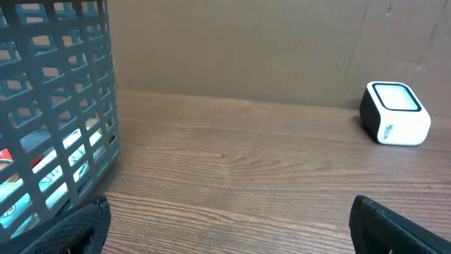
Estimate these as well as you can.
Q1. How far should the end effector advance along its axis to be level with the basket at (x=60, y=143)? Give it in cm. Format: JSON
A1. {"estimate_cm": 11.4}

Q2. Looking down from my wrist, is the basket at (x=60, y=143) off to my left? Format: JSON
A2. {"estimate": true}

